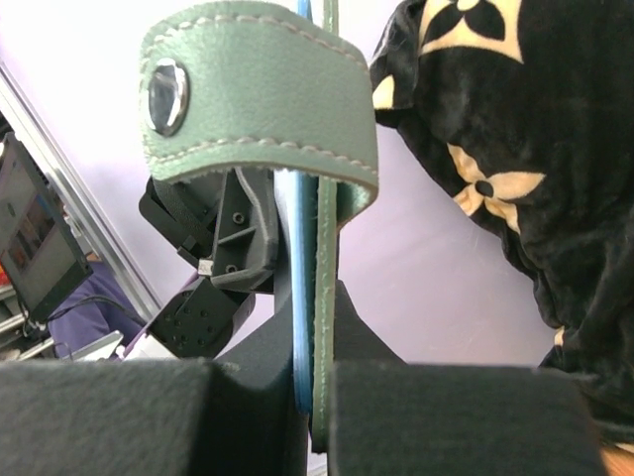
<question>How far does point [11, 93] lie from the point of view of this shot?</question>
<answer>67.5 centimeters.</answer>
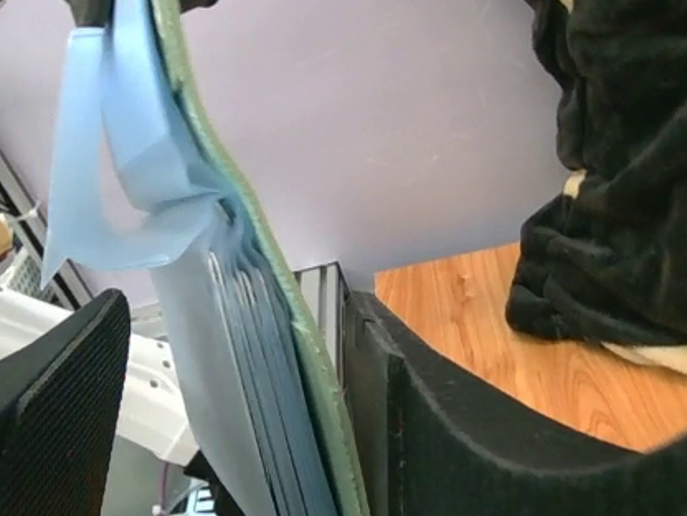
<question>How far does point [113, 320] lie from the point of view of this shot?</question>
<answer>12.9 centimeters.</answer>
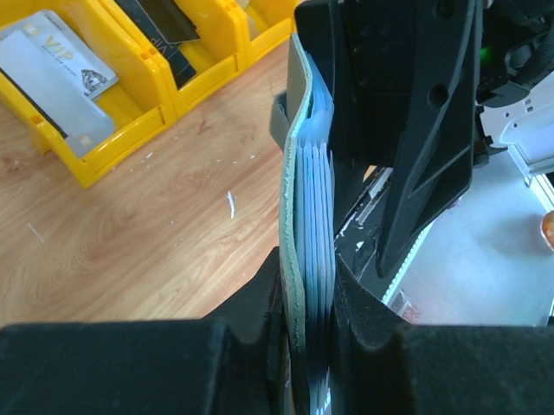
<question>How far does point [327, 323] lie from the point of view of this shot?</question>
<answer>10.4 centimeters.</answer>
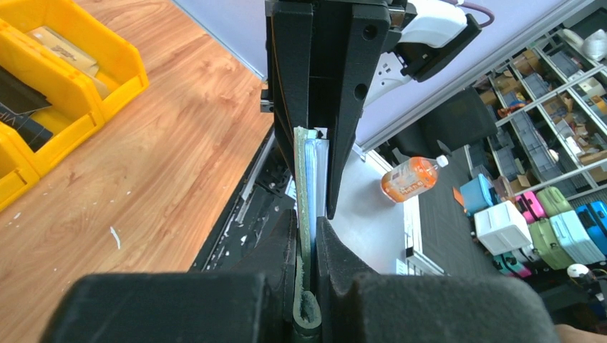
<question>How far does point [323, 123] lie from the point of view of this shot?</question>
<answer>20.5 centimeters.</answer>
